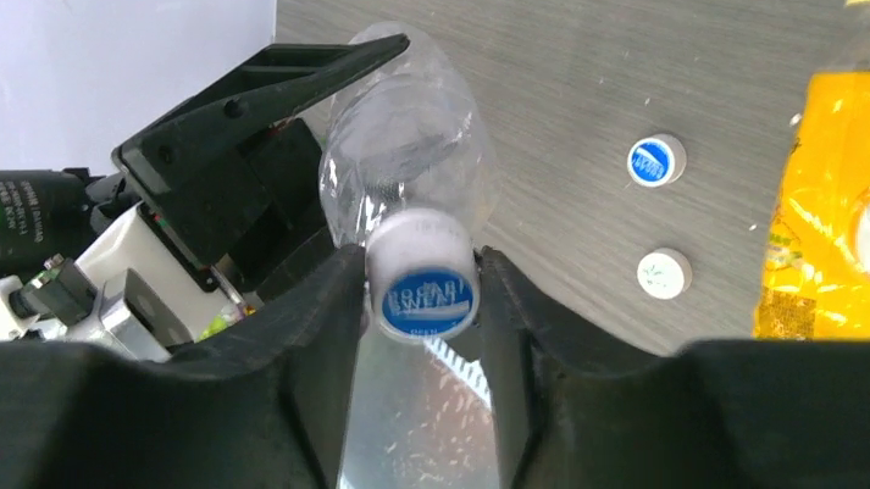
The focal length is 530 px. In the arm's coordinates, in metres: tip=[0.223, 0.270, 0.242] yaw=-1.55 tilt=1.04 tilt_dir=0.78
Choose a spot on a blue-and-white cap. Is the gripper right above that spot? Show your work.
Blue-and-white cap: pixel (425, 288)
Spot straight below the gripper: (732, 175)
Error right in the picture ~ 0.015 m (as if seen from straight overhead; perspective puts the point's pixel left of the landing spot)
Error up in the picture ~ -0.002 m
Picture right, in the arm's axes = (cos(yaw), sin(yaw)) = (cos(-1.55), sin(-1.55)) = (0.021, -1.000)
Picture up, in the arm's axes = (-sin(yaw), cos(yaw)) = (1.000, 0.021)
Move = error right * picture right + error up * picture up = 0.015 * (0.021, -1.000) + (-0.002) * (1.000, 0.021) = (-0.002, -0.015) m
Target = tip + move = (0.223, 0.270) + (-0.002, -0.015) = (0.221, 0.255) m
Length of the move = sqrt((-0.002)**2 + (-0.015)**2) = 0.015 m
Lined up (within 0.02 m)? 0.015 < 0.02, so yes
